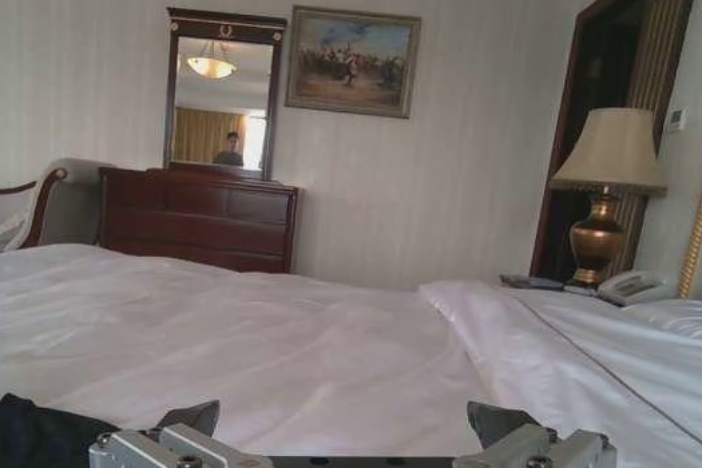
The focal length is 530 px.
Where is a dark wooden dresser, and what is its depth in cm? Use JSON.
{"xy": [221, 221], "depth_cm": 306.6}
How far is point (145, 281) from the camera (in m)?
1.204
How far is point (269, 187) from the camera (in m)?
3.025
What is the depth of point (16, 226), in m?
2.940
